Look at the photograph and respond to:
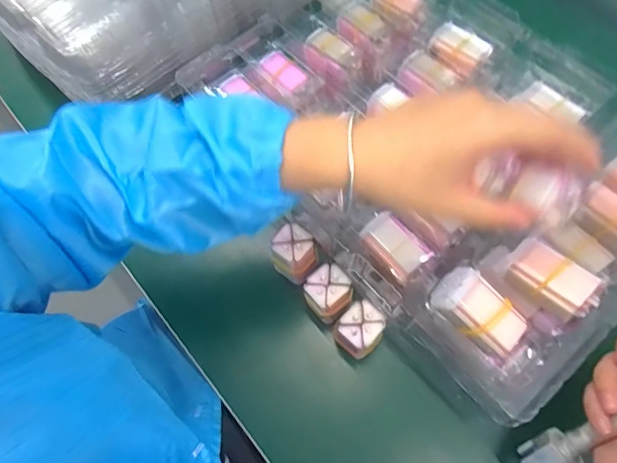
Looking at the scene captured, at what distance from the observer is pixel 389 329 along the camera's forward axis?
0.41m

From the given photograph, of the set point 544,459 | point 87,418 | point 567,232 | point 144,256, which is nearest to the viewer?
point 87,418

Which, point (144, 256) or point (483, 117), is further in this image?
point (144, 256)

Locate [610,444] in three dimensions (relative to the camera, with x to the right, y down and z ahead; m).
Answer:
(0.202, 0.143, 0.292)

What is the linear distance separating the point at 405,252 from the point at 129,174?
21.8 cm

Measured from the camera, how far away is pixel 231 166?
255mm

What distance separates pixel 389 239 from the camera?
36.4cm

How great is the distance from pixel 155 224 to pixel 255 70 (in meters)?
0.24

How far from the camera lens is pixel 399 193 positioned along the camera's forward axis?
263mm

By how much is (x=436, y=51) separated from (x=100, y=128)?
342 millimetres

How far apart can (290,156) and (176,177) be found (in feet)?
0.23

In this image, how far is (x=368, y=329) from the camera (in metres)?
0.35

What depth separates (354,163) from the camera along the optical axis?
259 millimetres

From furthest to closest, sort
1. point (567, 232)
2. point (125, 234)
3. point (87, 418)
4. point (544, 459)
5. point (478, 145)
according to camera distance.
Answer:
point (567, 232)
point (544, 459)
point (125, 234)
point (478, 145)
point (87, 418)

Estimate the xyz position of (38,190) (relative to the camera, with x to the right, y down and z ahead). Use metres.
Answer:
(-0.147, -0.022, 0.236)

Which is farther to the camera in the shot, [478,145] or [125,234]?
[125,234]

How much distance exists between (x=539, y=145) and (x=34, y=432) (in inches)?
11.22

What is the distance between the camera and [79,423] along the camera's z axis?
0.698 feet

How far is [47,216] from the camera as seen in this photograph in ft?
0.80

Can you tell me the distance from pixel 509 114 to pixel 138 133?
0.22 metres

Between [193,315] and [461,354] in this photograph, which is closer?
[461,354]

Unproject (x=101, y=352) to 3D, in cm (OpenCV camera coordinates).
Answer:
(-12.6, 7.4, 26.6)

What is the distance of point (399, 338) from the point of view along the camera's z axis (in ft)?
1.34
